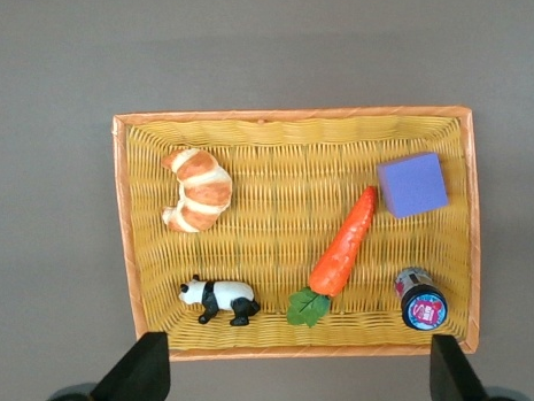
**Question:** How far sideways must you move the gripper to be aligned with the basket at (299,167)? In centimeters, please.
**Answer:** For the basket at (299,167): 2.5 centimeters to the left.

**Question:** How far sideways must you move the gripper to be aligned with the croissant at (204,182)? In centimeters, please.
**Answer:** For the croissant at (204,182): 12.8 centimeters to the left.

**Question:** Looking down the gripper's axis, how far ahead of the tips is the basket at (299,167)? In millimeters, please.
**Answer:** Still 390 millimeters.

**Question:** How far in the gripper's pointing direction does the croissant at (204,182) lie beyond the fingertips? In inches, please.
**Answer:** Estimated 13.4 inches.

